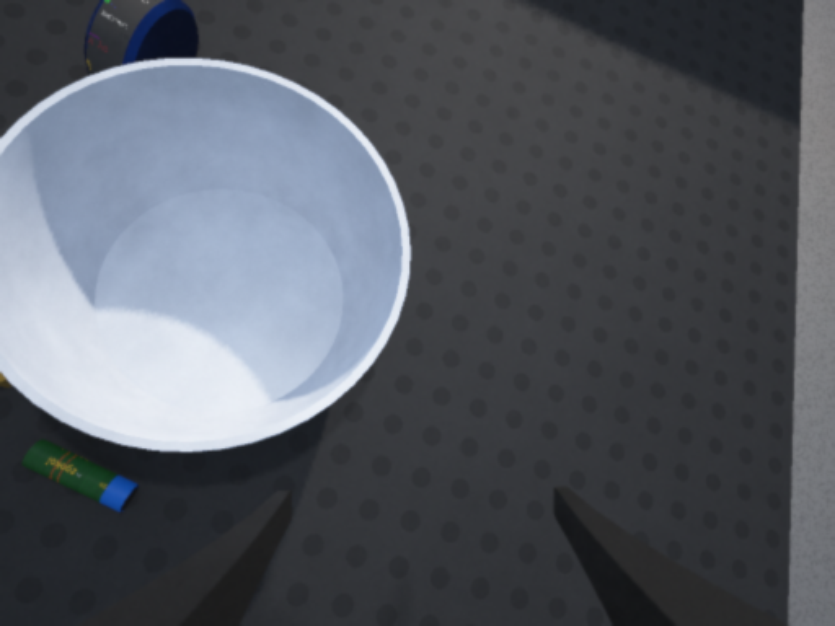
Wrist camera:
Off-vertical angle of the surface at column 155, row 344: 90 degrees
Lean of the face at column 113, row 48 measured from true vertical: 47 degrees
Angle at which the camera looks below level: 69 degrees
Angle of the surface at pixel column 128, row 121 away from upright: 7 degrees
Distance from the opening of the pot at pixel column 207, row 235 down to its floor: 10.9cm
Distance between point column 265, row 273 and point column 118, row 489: 17.2cm
